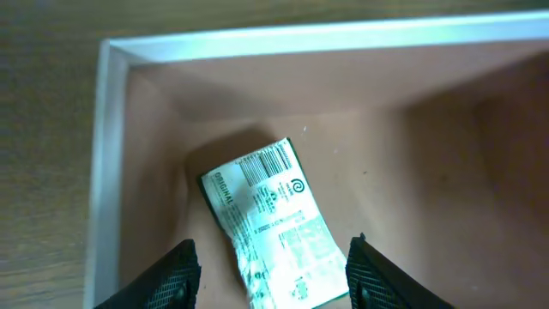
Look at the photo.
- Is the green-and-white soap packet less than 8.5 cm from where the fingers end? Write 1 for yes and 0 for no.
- 1
